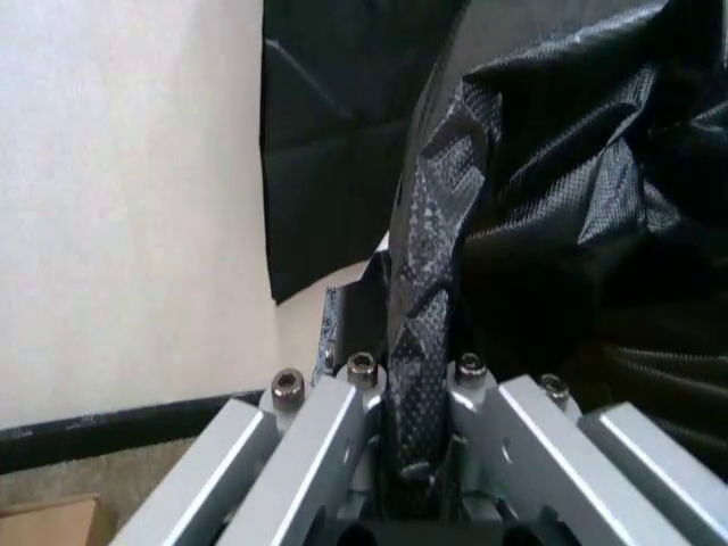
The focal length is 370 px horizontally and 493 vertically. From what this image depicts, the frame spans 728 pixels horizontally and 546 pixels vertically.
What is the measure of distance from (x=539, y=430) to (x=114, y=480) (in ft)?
1.73

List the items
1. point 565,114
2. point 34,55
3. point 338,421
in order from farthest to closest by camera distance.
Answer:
point 34,55 → point 565,114 → point 338,421

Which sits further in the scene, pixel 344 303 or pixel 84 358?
pixel 84 358

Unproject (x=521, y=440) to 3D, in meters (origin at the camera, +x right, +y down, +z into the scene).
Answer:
(0.032, 0.025, 0.075)

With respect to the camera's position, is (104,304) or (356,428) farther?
(104,304)

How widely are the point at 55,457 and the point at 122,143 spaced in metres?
0.32

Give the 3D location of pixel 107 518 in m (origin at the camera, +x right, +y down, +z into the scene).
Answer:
(-0.282, 0.196, 0.402)

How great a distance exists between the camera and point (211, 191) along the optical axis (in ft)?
1.15

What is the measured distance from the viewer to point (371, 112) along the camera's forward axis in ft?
1.01

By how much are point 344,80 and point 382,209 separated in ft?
0.35

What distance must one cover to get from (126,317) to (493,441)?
0.41 metres

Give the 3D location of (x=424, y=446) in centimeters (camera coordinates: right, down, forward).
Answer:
(1.5, 3.1, 9.0)

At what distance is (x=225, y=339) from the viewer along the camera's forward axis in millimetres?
435

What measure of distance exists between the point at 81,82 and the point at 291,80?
170 millimetres

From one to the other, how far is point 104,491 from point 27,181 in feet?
0.93

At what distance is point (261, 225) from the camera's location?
1.249 ft

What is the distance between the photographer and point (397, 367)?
0.09 m

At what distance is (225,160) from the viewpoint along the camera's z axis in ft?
1.12

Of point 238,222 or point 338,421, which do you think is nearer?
point 338,421

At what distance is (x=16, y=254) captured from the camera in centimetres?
33.0

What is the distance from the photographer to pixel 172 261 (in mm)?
373

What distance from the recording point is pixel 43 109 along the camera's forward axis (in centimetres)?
28.6

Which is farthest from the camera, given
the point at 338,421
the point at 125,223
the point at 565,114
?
the point at 125,223
